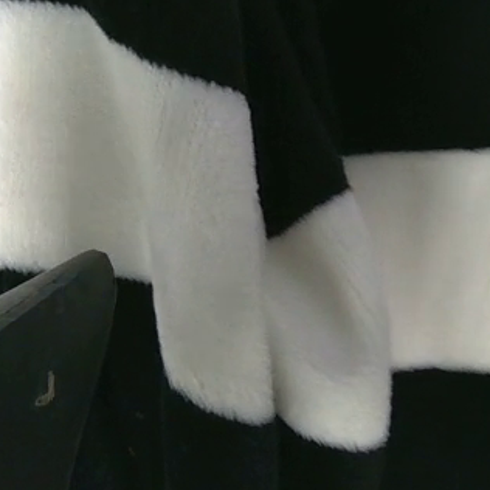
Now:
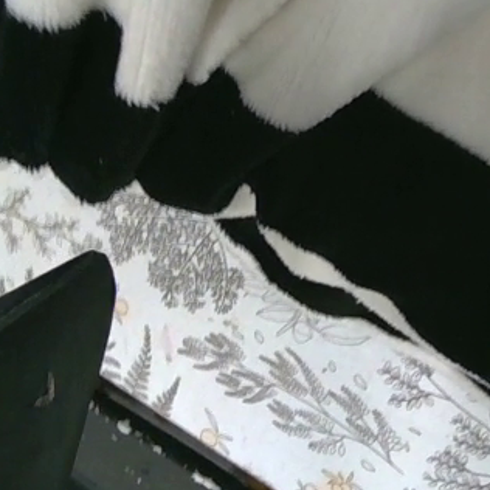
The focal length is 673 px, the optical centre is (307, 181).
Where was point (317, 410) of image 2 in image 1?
out of view
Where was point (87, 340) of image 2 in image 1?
on the gripper
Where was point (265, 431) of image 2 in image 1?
out of view
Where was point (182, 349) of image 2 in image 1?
out of view
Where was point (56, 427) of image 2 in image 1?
on the gripper
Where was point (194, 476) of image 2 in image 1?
out of view
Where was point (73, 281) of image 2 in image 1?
on the gripper
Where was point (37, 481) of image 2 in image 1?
on the gripper
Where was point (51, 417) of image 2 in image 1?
on the gripper
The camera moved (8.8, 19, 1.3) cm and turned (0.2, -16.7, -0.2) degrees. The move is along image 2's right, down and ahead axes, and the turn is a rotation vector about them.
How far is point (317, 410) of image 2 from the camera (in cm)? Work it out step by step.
Match in image 1: out of view, so can't triangulate
Depth ≈ 28.6 cm
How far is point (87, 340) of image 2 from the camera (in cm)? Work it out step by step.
Match in image 1: it moves with the camera, so can't triangulate
Depth ≈ 13.2 cm
